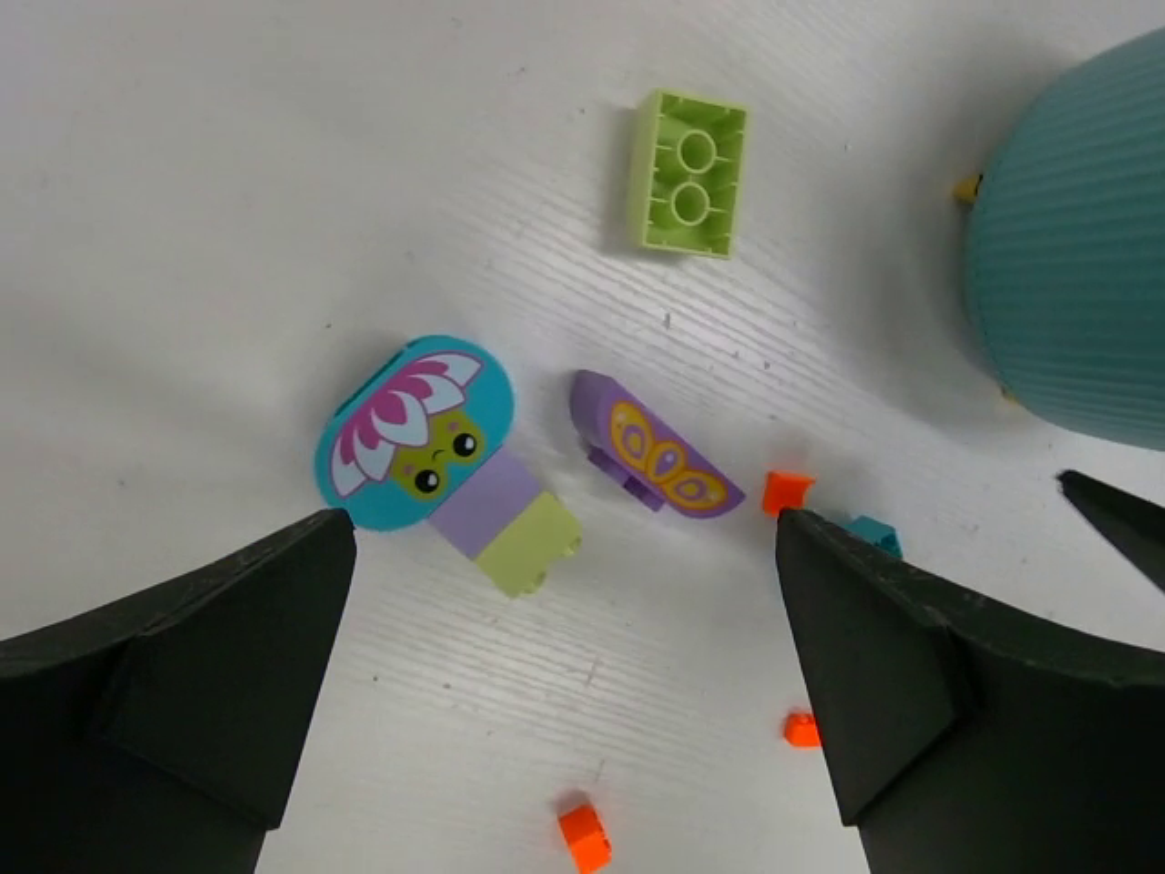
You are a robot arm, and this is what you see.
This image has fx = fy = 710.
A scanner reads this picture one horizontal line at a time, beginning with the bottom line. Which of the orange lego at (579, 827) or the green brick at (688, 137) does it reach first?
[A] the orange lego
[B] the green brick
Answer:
[A] the orange lego
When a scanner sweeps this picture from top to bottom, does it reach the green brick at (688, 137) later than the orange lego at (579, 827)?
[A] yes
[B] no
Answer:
[B] no
